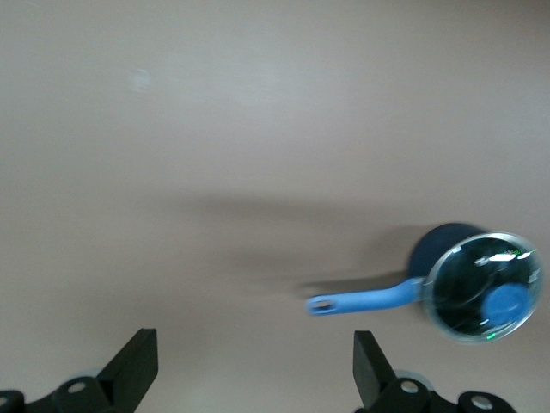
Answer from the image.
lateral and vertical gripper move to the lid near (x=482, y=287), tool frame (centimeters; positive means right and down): +29.5, +7.1
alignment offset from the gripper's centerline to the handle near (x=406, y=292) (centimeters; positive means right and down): +19.3, +8.2
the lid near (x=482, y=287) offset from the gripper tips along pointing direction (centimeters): 29.1
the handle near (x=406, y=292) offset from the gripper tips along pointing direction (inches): 11.9
